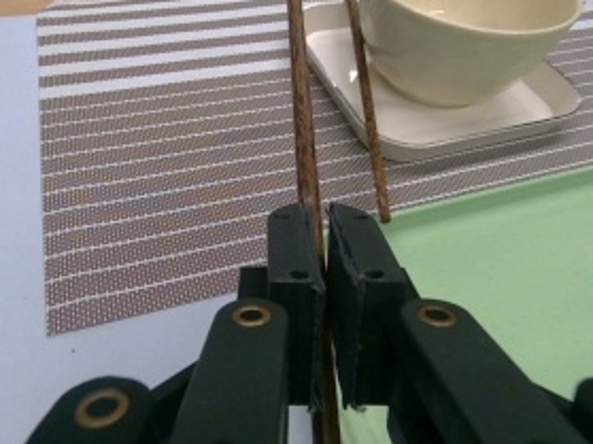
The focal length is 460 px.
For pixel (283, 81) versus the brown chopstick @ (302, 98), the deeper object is pixel (283, 81).
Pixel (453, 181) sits 10.0in from the camera.
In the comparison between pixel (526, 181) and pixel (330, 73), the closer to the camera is pixel (526, 181).
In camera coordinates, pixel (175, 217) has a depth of 8.6in.
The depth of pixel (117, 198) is 8.8in.
